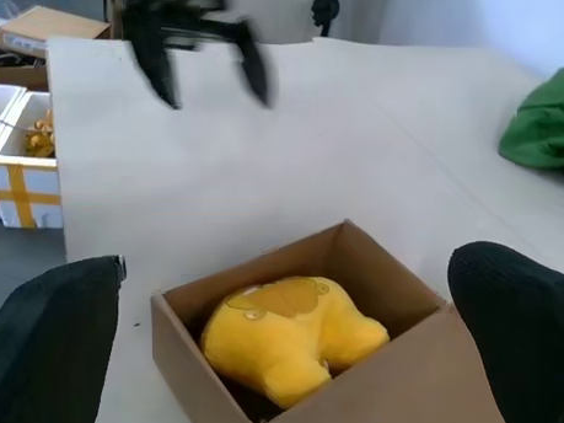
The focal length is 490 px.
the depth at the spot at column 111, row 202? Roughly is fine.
It's roughly 40 centimetres from the lens.

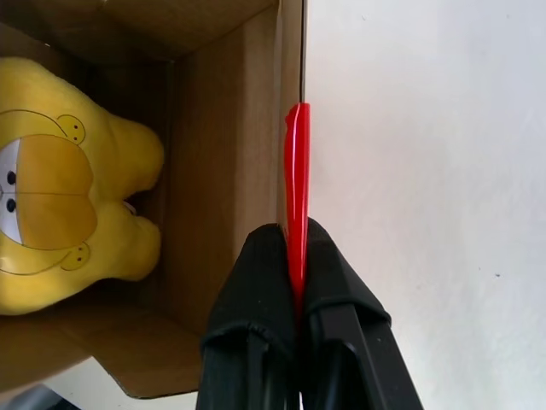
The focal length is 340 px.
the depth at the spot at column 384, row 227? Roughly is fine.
It's roughly 18 centimetres from the lens.

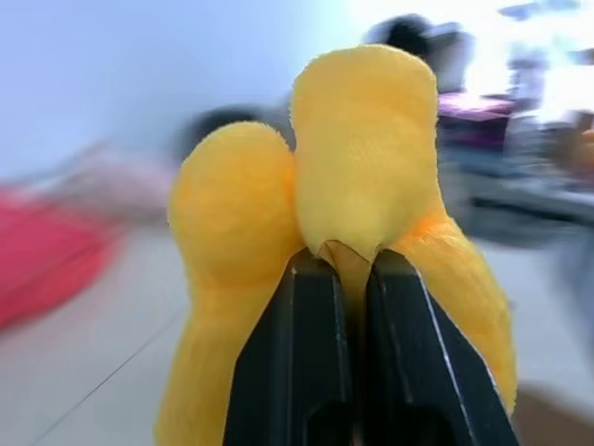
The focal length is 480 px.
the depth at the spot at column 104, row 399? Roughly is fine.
It's roughly 35 centimetres from the lens.

